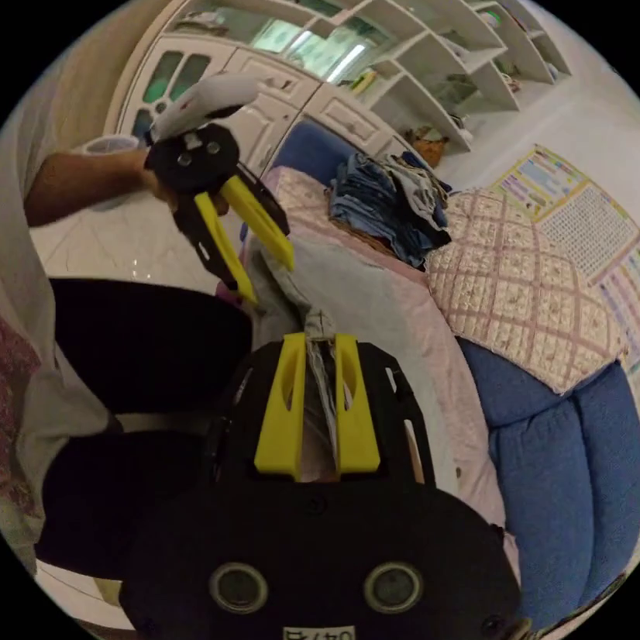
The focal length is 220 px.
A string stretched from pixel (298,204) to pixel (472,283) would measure 119.3 cm.
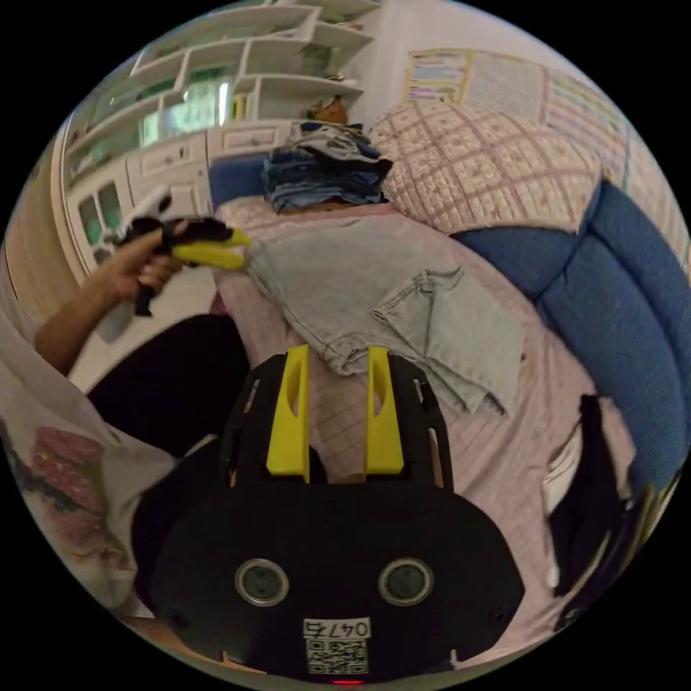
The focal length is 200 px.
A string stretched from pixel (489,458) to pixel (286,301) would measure 63.2 cm.
